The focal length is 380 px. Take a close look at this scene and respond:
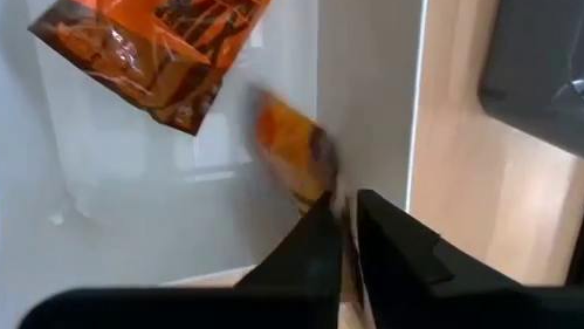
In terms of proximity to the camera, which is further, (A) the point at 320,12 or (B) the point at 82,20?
(A) the point at 320,12

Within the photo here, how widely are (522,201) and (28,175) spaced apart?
0.31 m

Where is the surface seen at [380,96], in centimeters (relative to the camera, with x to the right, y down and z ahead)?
(3.5, -2.7, 14.6)

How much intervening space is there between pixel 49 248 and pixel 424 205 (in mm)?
209

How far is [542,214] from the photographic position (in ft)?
0.96

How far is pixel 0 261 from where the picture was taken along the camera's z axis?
119 mm

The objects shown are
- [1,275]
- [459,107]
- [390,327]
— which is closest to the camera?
[390,327]

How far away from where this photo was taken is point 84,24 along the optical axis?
12.8 centimetres

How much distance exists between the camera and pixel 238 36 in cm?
15.6

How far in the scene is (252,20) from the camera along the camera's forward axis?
157 millimetres

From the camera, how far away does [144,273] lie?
0.508 ft

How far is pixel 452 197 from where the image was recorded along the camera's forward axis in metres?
0.26

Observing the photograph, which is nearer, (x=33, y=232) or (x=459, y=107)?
(x=33, y=232)

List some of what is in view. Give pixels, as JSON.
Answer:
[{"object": "orange sachet", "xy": [289, 153]}]

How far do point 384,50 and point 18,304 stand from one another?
5.79 inches

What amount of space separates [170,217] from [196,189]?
0.73 inches

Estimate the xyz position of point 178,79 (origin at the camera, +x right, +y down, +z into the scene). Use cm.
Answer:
(-4.5, -3.4, 15.3)

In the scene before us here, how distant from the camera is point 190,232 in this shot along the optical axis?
7.26 inches
